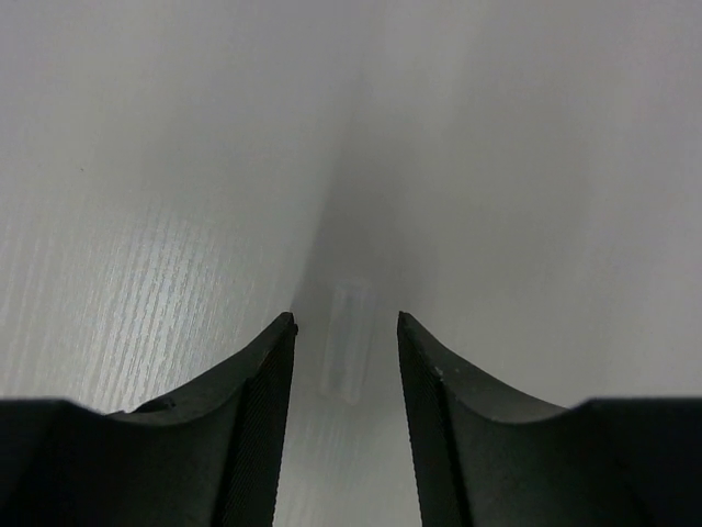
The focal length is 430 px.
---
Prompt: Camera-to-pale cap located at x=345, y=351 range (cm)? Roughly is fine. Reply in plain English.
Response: Approximately 16 cm.

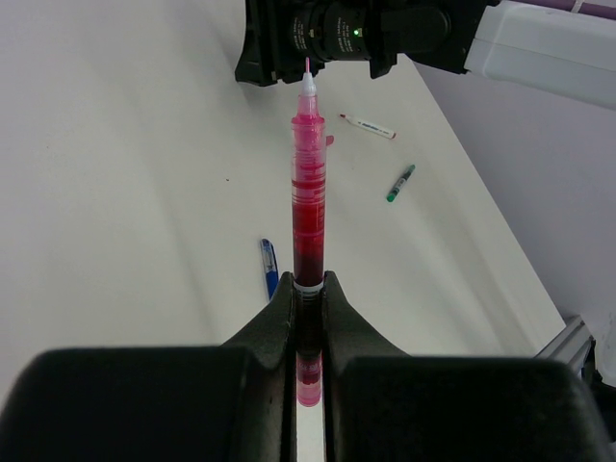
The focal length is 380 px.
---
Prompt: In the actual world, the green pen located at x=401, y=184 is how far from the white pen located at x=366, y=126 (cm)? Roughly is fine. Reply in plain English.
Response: 11 cm

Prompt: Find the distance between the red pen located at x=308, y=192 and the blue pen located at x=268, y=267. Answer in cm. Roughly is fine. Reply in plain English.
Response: Looks like 28 cm.

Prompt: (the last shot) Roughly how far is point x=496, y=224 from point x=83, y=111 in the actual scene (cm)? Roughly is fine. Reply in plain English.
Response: Just about 67 cm.

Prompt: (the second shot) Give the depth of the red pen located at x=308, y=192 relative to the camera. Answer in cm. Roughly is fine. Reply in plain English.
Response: I'd say 11 cm.

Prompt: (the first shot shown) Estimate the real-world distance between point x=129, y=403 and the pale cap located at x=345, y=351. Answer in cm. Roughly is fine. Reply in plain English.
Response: My estimate is 8 cm.

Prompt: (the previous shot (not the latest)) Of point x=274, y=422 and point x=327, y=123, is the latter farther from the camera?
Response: Yep

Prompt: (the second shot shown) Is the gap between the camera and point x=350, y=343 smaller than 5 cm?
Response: Nope

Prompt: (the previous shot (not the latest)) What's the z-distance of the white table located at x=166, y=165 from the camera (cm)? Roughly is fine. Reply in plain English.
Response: Roughly 15 cm.

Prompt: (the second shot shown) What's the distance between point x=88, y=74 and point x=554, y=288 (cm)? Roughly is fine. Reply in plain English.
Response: Roughly 85 cm in a straight line.

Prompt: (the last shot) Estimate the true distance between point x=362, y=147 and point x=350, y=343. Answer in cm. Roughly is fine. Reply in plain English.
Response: 52 cm

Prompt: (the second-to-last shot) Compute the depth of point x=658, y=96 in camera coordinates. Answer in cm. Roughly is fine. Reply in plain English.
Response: Close to 16 cm.

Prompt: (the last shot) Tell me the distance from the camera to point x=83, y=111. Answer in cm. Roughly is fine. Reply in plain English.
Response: It's about 35 cm away.

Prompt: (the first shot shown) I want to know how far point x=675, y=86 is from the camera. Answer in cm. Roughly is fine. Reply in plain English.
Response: Looks like 16 cm.

